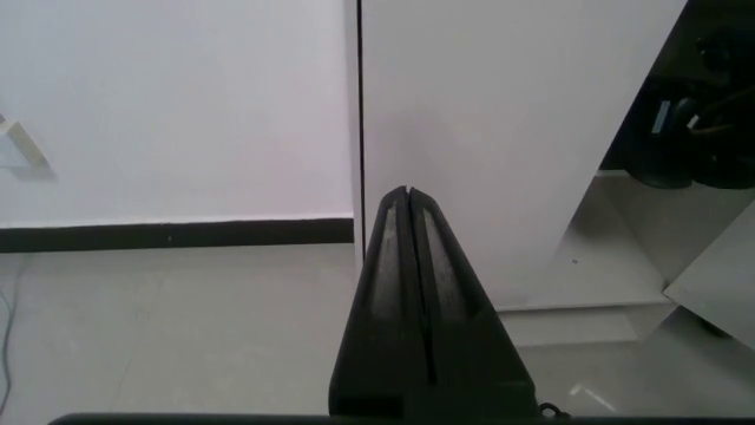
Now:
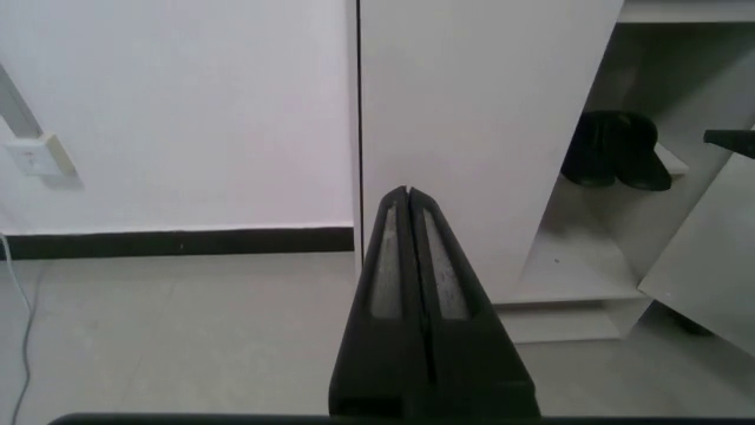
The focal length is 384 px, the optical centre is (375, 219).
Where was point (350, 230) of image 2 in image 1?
[350, 222]
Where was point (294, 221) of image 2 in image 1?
[289, 212]
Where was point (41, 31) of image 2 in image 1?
out of view
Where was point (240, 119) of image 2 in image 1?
[225, 103]
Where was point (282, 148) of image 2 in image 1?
[274, 134]
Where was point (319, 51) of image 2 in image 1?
[313, 24]
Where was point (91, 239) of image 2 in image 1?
[71, 231]
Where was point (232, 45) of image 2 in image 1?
[212, 17]
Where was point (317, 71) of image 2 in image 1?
[312, 48]
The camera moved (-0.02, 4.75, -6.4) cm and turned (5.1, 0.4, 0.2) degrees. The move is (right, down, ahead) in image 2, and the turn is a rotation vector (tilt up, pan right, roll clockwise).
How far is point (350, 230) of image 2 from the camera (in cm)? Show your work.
Same point in image 1: (350, 222)
Lens distortion: small
With the camera's turn undone = (350, 222) rotated by (-5.1, -0.4, -0.2) degrees = (347, 256)
Shift in y = 256 - 230 = 26 px
Pixels from centre = 256 - 219 = 37 px
Depth = (focal length × move down - pixels from centre × move ahead) / shift = (384 × 4.75 - 37 × (-6.4)) / 26 = (1824 - (-236.8)) / 26 = 2060.8 / 26 = 79.3 cm
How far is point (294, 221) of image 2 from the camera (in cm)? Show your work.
Same point in image 1: (289, 212)
Lens distortion: small
With the camera's turn undone = (289, 212) rotated by (-5.1, -0.4, -0.2) degrees = (286, 247)
Shift in y = 247 - 221 = 26 px
Pixels from centre = 247 - 219 = 28 px
Depth = (focal length × move down - pixels from centre × move ahead) / shift = (384 × 4.75 - 28 × (-6.4)) / 26 = (1824 - (-179.2)) / 26 = 2003.2 / 26 = 77.0 cm
